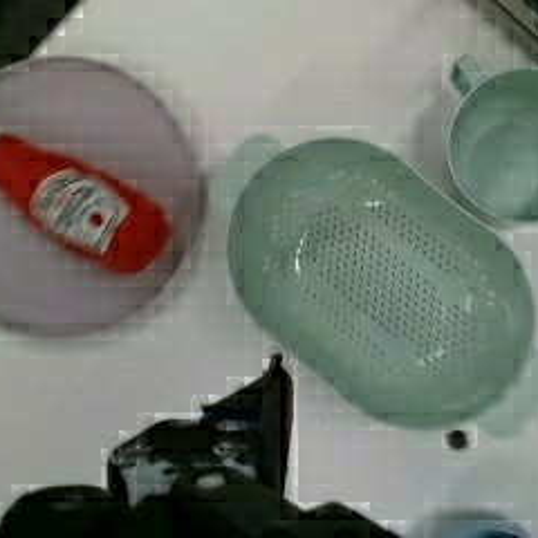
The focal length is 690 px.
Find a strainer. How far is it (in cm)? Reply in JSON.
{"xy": [382, 283], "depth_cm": 55.6}
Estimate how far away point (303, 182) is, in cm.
54.2
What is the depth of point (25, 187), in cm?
53.5
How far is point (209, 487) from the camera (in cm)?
9.9
